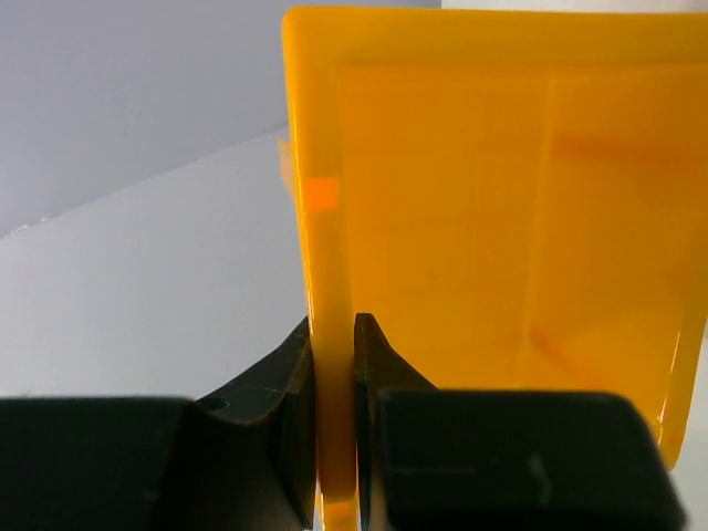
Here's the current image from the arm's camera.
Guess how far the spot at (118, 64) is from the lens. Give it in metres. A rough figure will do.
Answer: 0.47m
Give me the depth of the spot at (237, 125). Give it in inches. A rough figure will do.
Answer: 23in
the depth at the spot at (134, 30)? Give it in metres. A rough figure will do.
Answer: 0.45m
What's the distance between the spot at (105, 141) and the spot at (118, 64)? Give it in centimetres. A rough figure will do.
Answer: 10cm
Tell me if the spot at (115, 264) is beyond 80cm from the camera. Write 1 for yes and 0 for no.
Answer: 0
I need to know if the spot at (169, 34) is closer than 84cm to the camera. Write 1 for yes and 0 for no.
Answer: 1
